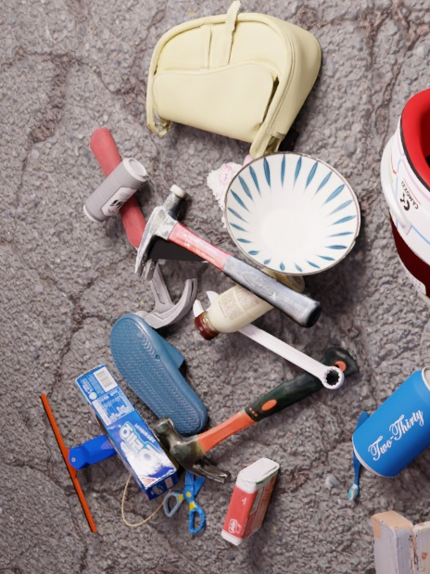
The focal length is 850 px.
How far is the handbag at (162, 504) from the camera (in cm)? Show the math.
Edge pixels: (123, 485), (180, 507)
Actual span ≈ 9.8 cm
Span in pixels = √((180 - 123)² + (507 - 485)²) = 61 px
Distance from the camera = focal length × actual span / span in pixels = 850 × 9.8 / 61 = 136.6 cm
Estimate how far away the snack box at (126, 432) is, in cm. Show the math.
Edge pixels: (87, 371), (167, 491)
Actual span ≈ 22.5 cm
Span in pixels = √((167 - 87)² + (491 - 371)²) = 144 px
Distance from the camera = focal length × actual span / span in pixels = 850 × 22.5 / 144 = 132.8 cm
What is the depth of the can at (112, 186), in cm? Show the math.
Edge pixels: (141, 163), (90, 219)
Actual span ≈ 11.2 cm
Span in pixels = √((141 - 90)² + (219 - 163)²) = 76 px
Distance from the camera = focal length × actual span / span in pixels = 850 × 11.2 / 76 = 125.3 cm
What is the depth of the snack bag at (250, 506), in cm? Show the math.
Edge pixels: (263, 457), (234, 545)
Actual span ≈ 13.6 cm
Span in pixels = √((263 - 234)² + (545 - 457)²) = 93 px
Distance from the camera = focal length × actual span / span in pixels = 850 × 13.6 / 93 = 124.3 cm
